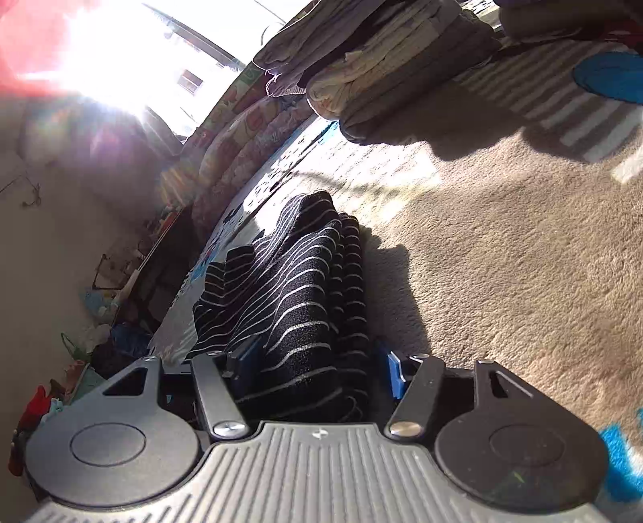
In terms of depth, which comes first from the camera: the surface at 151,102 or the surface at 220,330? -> the surface at 220,330
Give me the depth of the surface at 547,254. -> 0.101 meters
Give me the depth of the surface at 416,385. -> 0.074 meters
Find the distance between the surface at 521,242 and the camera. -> 0.116 meters
